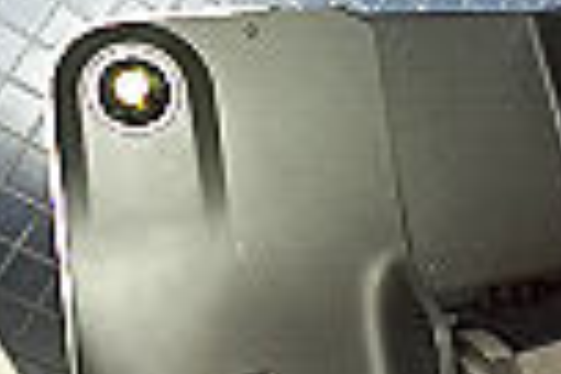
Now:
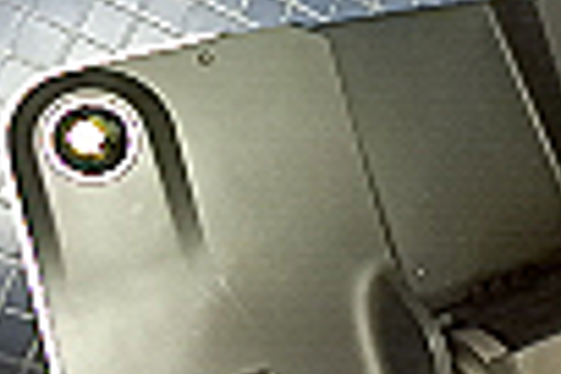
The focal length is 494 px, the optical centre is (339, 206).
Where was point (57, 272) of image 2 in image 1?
[83, 215]
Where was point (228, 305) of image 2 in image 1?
[242, 272]
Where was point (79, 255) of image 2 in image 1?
[107, 202]
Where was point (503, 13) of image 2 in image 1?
[544, 28]
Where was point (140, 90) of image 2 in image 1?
[186, 51]
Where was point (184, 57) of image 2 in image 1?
[232, 26]
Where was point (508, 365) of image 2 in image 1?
[513, 366]
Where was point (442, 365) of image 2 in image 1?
[446, 358]
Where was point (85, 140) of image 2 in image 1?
[129, 89]
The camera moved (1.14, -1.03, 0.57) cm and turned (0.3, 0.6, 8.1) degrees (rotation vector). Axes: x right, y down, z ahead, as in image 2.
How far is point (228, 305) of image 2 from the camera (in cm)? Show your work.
Match in image 1: (242, 272)
Lens distortion: small
Without the rotation = (242, 272) rotated by (-0.3, -0.6, -8.1) degrees = (247, 288)
Disparity in x = 247 - 228 = 19 px
Pixels from centre = 247 - 339 = -92 px
Depth = (focal length · move right - pixels from centre · move ahead) / disparity = (494 · 1.14 - (-92) · 0.57) / 19 = (563.16 - (-52.44)) / 19 = 615.6 / 19 = 32.4 cm
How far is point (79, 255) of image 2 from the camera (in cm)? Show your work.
Match in image 1: (107, 202)
Lens distortion: small
Without the rotation = (107, 202) rotated by (-0.3, -0.6, -8.1) degrees = (103, 238)
Disparity in x = 103 - 79 = 24 px
Pixels from centre = 103 - 339 = -236 px
Depth = (focal length · move right - pixels from centre · move ahead) / disparity = (494 · 1.14 - (-236) · 0.57) / 24 = (563.16 - (-134.52)) / 24 = 697.68 / 24 = 29.1 cm
